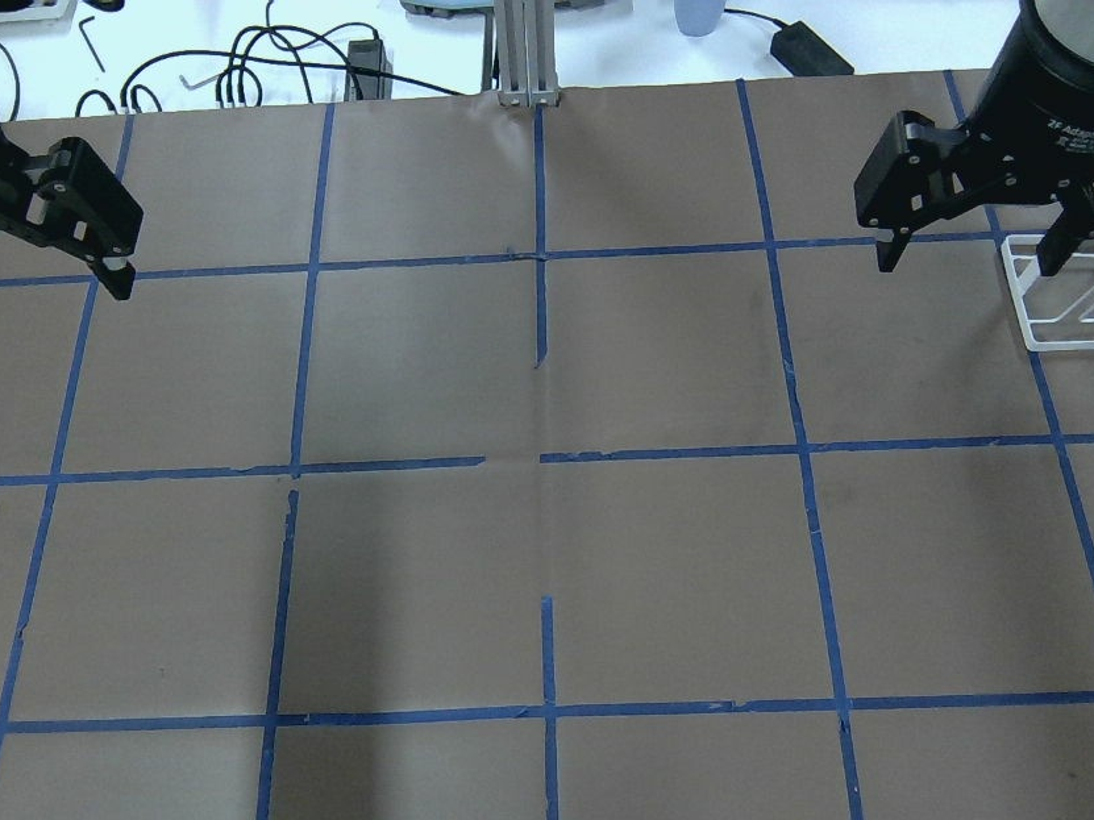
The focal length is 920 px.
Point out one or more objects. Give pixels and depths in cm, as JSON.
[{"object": "blue cup on desk", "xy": [694, 17], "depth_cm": 117.6}, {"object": "black desk power brick", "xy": [794, 45], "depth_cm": 115.9}, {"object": "black allen key", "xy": [87, 20], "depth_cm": 129.1}, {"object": "aluminium frame post", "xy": [525, 29], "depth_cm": 97.0}]
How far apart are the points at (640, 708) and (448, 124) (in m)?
0.696
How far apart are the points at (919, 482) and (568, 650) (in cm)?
36.4
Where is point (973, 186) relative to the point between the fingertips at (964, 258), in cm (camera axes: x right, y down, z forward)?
-3.2, -1.8, -7.7
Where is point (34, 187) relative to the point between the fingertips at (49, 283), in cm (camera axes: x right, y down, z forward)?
4.1, -2.7, -9.3
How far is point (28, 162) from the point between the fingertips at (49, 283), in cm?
10.9
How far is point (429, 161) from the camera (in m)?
1.045
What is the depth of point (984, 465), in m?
0.858
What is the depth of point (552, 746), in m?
0.772
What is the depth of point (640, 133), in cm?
104.2
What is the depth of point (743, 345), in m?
0.923
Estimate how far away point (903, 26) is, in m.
1.198
